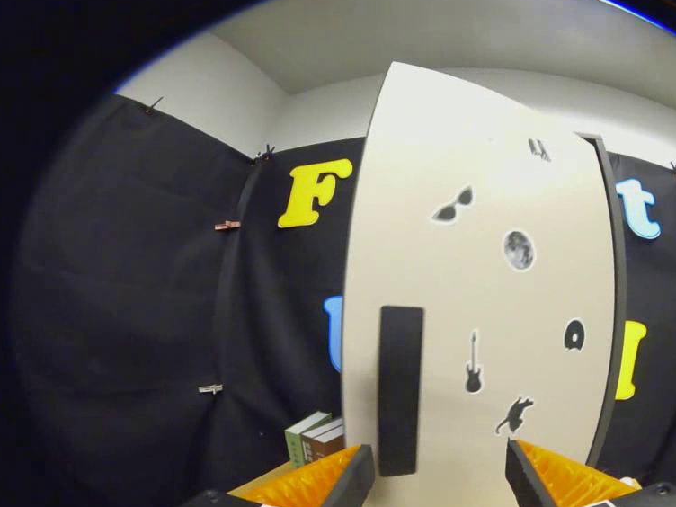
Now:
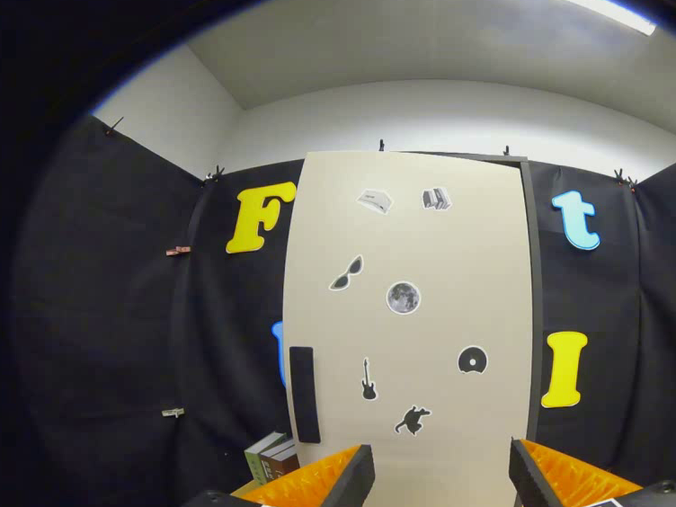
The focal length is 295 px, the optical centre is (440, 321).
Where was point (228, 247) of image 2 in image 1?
[280, 222]
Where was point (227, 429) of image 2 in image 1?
[267, 408]
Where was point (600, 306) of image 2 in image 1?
[660, 297]
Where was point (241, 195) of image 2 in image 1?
[294, 172]
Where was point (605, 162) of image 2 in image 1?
[660, 153]
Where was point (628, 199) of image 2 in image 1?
out of view
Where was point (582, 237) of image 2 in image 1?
[643, 226]
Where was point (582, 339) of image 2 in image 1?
[642, 330]
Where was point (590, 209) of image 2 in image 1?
[649, 199]
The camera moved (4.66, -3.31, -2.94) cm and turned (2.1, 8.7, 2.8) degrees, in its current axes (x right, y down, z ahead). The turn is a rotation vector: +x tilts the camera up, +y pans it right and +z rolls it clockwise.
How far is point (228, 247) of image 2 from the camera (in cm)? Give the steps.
Match in image 1: (280, 222)
Lens distortion: too large to triangulate
Estimated depth ≈ 83.4 cm
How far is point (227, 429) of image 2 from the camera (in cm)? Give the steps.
Match in image 1: (267, 408)
Lens distortion: too large to triangulate
Estimated depth ≈ 81.2 cm
